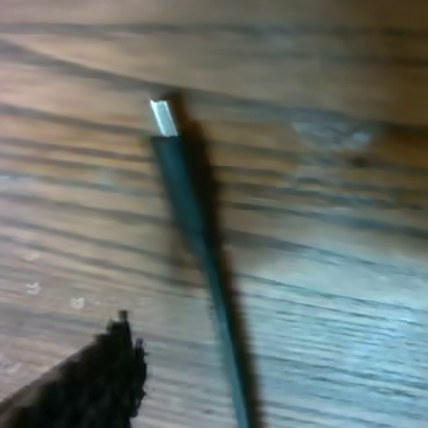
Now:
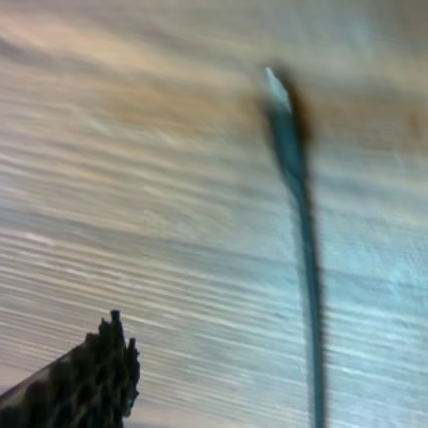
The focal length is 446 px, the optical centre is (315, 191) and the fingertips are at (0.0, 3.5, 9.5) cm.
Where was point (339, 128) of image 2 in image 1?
[259, 173]
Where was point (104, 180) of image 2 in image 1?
out of view
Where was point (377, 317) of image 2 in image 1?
[333, 415]
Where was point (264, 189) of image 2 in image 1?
[170, 256]
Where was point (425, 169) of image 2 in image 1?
[381, 227]
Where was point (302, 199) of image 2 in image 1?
[216, 268]
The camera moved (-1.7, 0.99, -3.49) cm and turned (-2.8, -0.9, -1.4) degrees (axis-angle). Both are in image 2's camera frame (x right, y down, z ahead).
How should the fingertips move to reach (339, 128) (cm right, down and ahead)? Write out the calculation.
Match in image 1: (259, 173)
Lens distortion: small
Corrected for the turn = (259, 173) rotated by (2.8, 0.9, 1.4) degrees = (267, 150)
Disparity in x = 267 - 339 = -72 px
Pixels from centre = 267 - 315 = -48 px
Depth = (focal length * move right - pixels from centre * move ahead) / disparity = (446 * (-1.7) - (-48) * (-3.49)) / (-72) = (-758.2 - 167.52) / (-72) = -925.72 / (-72) = 12.9 cm
Right of the camera = (x - centre x) * depth / focal length = (339 - 315) * 12.9 / 446 = 0.7 cm
Down from the camera = (y - centre y) * depth / focal length = (128 - 191) * 12.9 / 446 = -1.8 cm
From the fingertips = (right, down, depth) - fingertips = (0.7, -1.8, 12.9) - (0.0, 3.5, 9.5) = (0.7, -5.3, 3.4) cm
Between the fingers? no
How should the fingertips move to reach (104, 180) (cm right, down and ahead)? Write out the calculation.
Match in image 1: out of view, so can't triangulate
Estimated depth: about 15.5 cm
Right of the camera = (x - centre x) * depth / focal length = (104 - 315) * 15.5 / 446 = -7.3 cm
Down from the camera = (y - centre y) * depth / focal length = (180 - 191) * 15.5 / 446 = -0.4 cm
From the fingertips = (right, down, depth) - fingertips = (-7.3, -0.4, 15.5) - (0.0, 3.5, 9.5) = (-7.3, -3.9, 6.0) cm
Between the fingers? no
